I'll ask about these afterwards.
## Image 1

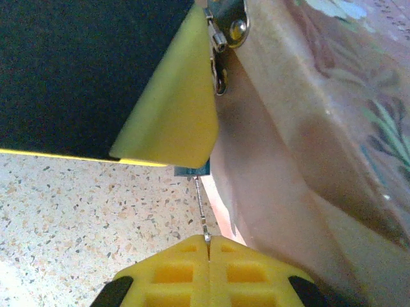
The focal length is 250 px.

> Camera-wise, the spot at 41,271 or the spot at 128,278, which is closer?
spot at 128,278
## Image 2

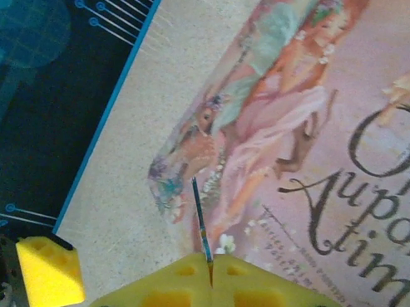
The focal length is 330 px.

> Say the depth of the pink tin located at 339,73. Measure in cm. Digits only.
13.9
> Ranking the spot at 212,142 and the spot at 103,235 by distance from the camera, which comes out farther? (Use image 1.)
spot at 103,235
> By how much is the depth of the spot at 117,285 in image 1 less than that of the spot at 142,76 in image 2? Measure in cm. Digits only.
53.5
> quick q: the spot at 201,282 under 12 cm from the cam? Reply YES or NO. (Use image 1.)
YES
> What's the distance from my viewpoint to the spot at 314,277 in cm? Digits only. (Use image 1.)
6.8
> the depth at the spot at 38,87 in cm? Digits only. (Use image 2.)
66.3
